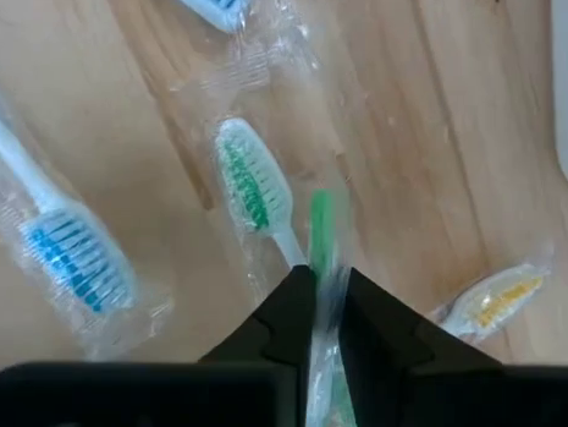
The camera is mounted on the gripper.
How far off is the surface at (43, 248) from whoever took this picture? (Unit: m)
0.09 meters
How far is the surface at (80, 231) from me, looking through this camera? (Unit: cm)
10 centimeters
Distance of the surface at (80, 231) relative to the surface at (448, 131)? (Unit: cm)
11 centimeters
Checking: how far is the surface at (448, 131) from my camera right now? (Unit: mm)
120 millimeters
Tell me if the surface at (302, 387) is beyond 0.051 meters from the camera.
yes
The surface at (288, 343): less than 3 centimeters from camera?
no
